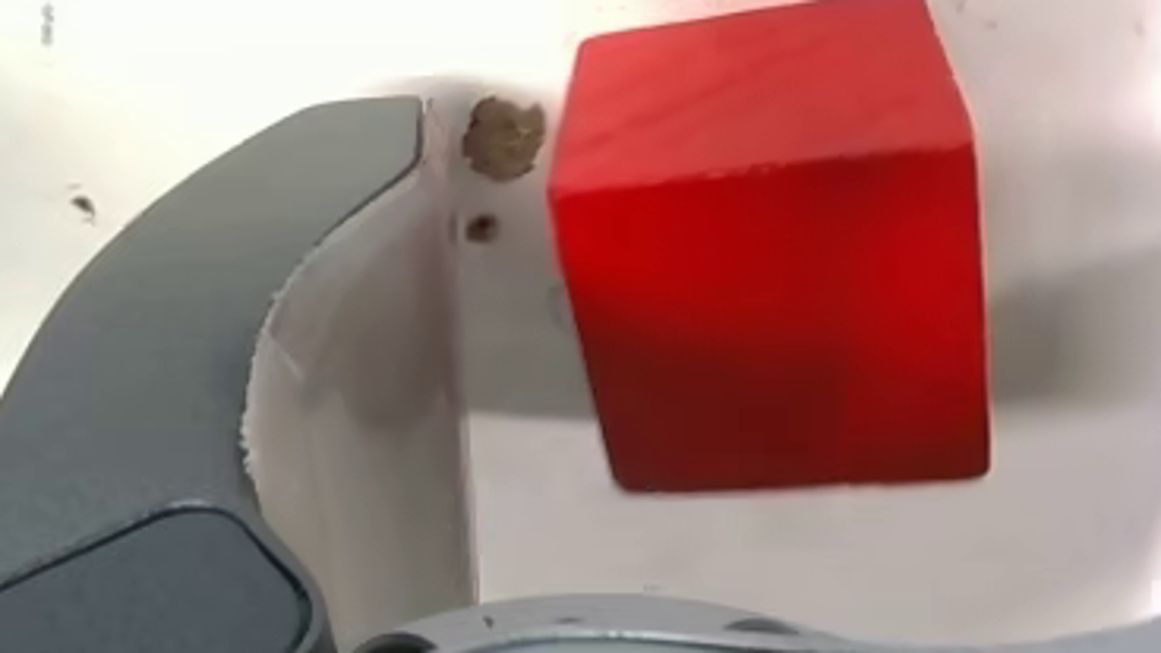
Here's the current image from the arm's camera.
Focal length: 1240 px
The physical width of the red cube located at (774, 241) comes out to 4 centimeters.
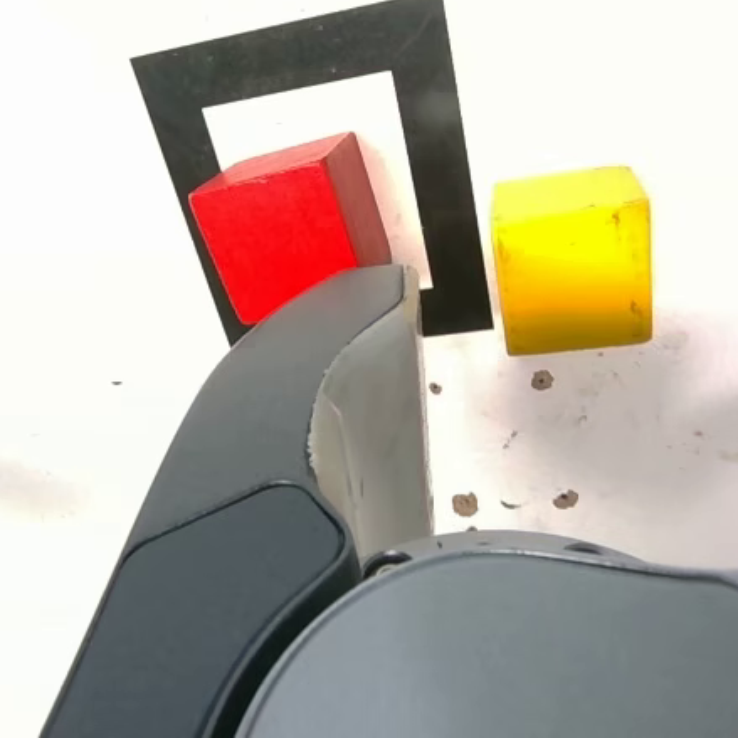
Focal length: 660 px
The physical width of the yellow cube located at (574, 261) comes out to 4 centimeters.
